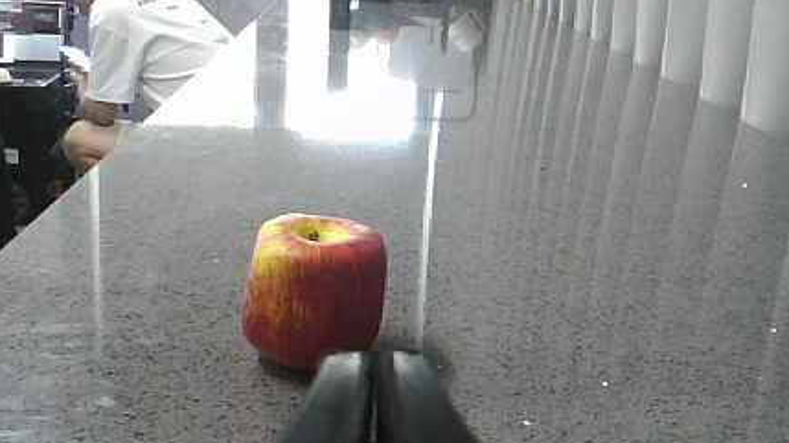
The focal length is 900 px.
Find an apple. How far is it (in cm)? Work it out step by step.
Location: (315, 291)
Edges: (304, 368), (326, 216)
Span in pixels = √((326 − 304)² + (368 − 216)²) = 154 px
Actual span ≈ 7.3 cm
Depth = focal length × actual span / span in pixels = 900 × 7.3 / 154 = 42.7 cm
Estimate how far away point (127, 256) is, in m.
0.556
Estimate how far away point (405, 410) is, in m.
0.103
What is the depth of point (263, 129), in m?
0.921
